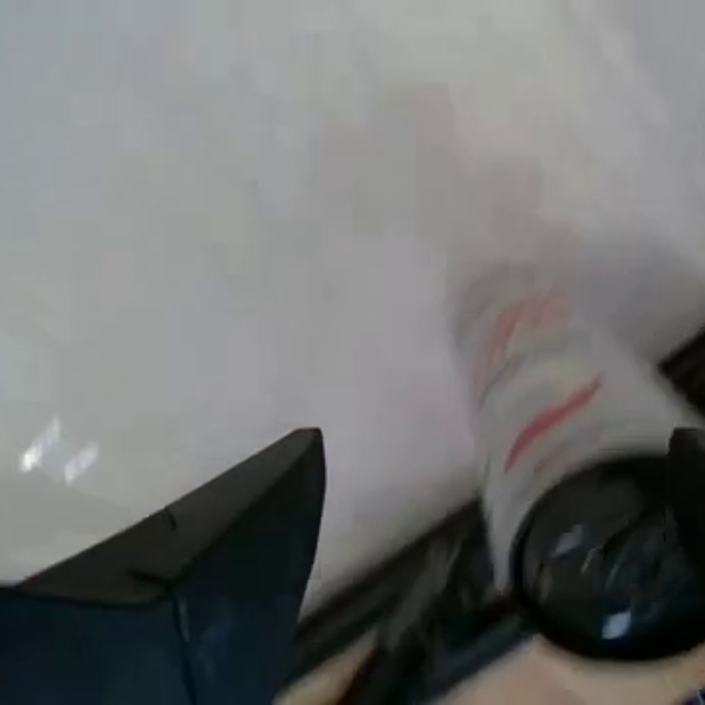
* **the can left/right of gripper:** right
* **jaw tips to the can forward along the tool axis:** 29 mm
